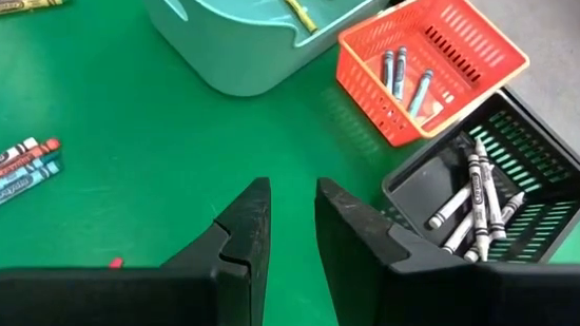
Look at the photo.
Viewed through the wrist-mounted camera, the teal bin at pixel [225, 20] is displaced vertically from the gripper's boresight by 5.0 centimetres up.
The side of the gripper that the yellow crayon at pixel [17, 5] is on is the left.
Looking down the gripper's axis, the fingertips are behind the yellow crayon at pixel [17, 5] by 24.2 centimetres.
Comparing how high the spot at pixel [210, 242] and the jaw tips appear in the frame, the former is lower.
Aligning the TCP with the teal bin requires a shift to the left.
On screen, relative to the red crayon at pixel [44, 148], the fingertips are lower.
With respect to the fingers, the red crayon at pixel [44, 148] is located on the left.
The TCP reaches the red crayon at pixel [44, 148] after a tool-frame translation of 18.3 centimetres left, 4.4 centimetres down and 14.8 centimetres forward.
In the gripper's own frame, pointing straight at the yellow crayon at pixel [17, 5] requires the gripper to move up.
